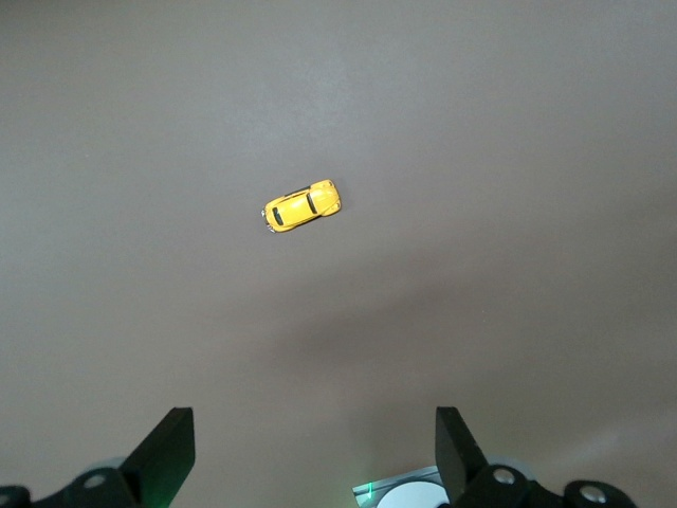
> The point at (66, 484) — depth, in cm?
67.9 cm
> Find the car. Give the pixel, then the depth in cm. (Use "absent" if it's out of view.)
(302, 205), 55.5 cm
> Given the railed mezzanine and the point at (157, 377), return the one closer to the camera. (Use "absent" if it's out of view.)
absent
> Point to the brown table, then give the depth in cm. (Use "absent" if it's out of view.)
(508, 159), 57.4 cm
